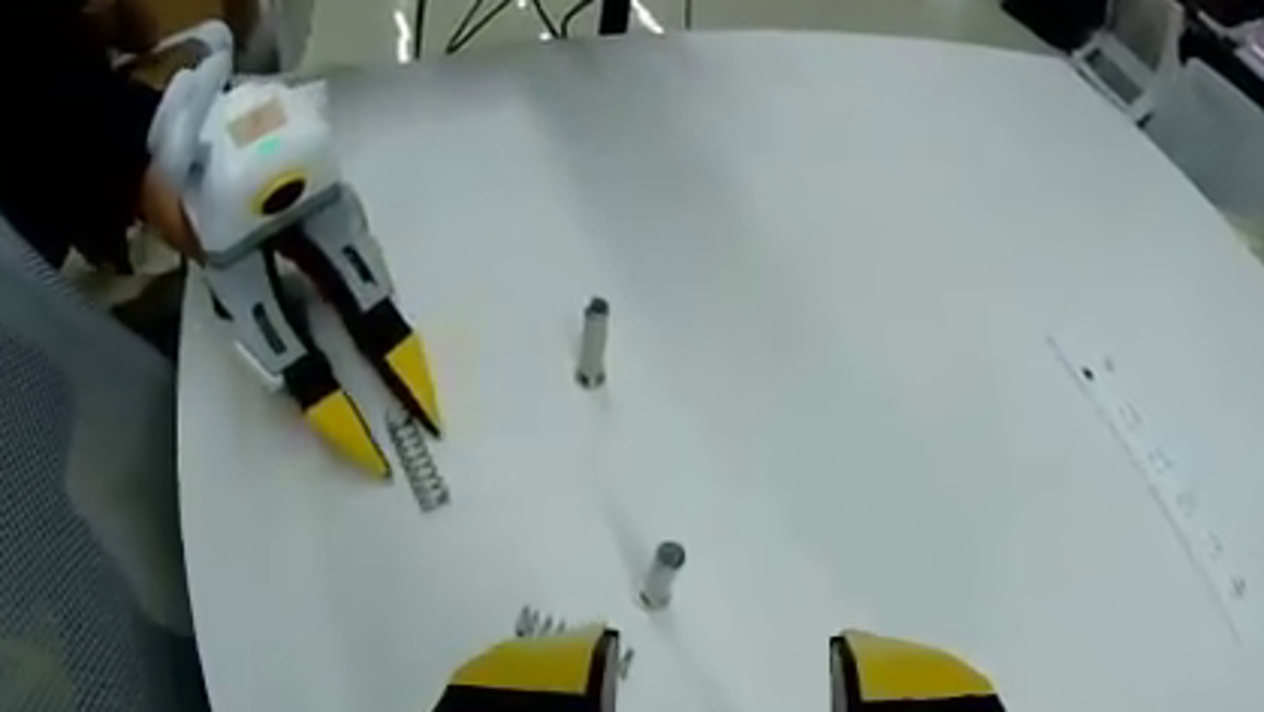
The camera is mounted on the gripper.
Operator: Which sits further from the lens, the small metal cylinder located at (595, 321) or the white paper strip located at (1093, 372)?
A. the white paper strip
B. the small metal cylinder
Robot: A. the white paper strip
